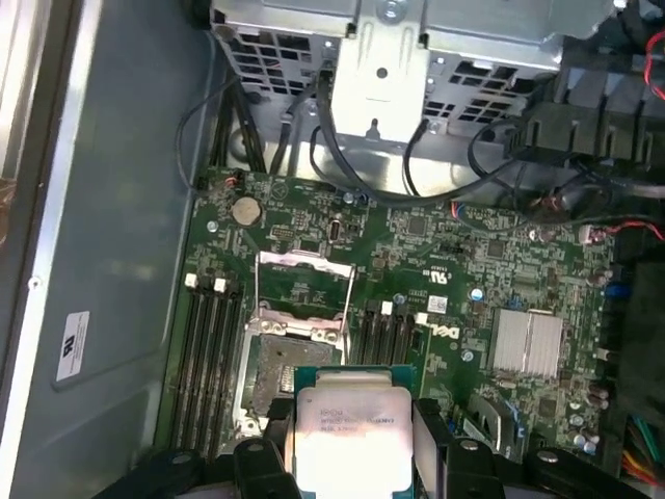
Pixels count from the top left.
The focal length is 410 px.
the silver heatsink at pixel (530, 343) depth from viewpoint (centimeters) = 28.2
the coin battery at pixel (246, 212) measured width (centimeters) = 2.1
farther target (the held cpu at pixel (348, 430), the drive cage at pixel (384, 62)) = drive cage
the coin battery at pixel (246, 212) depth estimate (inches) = 11.6
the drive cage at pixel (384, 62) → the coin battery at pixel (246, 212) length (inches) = 5.4
